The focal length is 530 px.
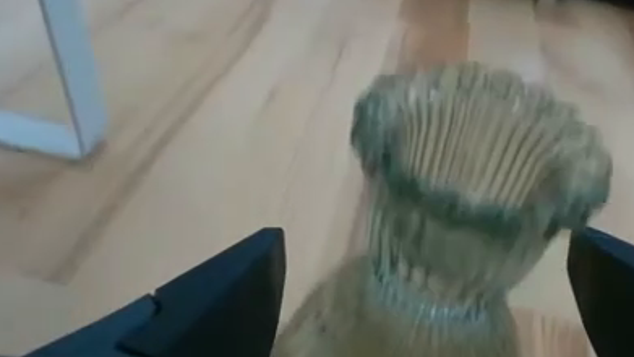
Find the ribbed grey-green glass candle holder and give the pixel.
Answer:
(459, 240)

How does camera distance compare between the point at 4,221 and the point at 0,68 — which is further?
the point at 0,68

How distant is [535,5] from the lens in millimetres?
369

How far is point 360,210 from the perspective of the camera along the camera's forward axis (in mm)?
202

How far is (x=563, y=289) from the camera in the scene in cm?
17.8

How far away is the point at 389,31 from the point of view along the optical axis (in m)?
0.317

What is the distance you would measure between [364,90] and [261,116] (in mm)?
56

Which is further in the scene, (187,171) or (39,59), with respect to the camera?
(39,59)

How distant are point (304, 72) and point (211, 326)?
213 mm

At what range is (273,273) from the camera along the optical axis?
9.9 cm

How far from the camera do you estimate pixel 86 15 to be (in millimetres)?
300

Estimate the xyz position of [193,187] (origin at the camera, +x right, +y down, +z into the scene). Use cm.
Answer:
(-4.6, 0.3, 20.6)

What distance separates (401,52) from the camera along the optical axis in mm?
298

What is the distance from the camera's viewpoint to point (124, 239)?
0.187 meters

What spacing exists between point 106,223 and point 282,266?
104mm

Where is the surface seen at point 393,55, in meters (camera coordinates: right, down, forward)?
(0.044, -0.070, 0.294)

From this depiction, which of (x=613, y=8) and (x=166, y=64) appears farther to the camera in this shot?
(x=613, y=8)
